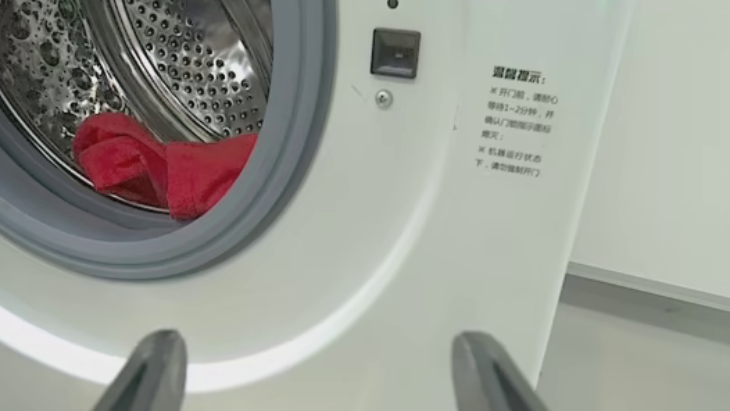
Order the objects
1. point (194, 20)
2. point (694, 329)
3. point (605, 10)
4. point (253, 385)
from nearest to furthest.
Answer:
1. point (605, 10)
2. point (253, 385)
3. point (194, 20)
4. point (694, 329)

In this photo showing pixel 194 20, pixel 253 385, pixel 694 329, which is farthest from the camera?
pixel 694 329

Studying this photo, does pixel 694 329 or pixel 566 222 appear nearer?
pixel 566 222

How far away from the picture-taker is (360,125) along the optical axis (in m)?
0.335

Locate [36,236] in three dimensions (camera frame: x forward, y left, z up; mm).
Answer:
(434, 217, -20)

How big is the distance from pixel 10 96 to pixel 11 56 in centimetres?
8.6

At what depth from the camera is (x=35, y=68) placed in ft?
1.925

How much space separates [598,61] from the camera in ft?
0.918

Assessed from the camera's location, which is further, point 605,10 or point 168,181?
point 168,181

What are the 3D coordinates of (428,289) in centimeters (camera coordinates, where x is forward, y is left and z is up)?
(33.8, -3.1, -4.2)

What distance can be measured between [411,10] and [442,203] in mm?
84

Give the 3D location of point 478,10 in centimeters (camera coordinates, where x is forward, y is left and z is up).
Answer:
(28.3, -4.3, 7.5)

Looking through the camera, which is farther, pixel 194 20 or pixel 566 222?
pixel 194 20

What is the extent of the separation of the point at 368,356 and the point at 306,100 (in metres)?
0.138

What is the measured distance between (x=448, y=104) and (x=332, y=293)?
0.406 feet

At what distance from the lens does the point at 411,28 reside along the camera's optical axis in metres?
0.310

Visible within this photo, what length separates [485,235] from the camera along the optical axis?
319mm

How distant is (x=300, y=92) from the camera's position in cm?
33.2

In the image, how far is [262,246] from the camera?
379 mm

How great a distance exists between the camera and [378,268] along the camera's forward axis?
1.162ft

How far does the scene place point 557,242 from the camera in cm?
31.2

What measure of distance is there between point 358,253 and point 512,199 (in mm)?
87

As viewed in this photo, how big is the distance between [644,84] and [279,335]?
600 mm
